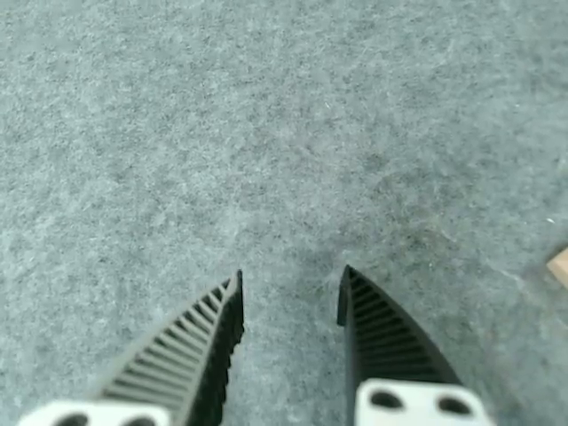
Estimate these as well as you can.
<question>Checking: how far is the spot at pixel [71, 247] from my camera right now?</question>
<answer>Looks like 178 millimeters.</answer>
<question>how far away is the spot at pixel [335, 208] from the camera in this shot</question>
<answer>167 millimeters or so.</answer>
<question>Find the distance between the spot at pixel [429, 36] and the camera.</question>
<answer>It's about 194 millimeters away.</answer>
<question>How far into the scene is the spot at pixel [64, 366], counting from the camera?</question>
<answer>Estimated at 159 millimeters.</answer>
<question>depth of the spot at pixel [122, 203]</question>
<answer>Depth: 183 millimeters.</answer>
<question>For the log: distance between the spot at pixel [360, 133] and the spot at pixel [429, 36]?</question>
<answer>Close to 62 millimeters.</answer>
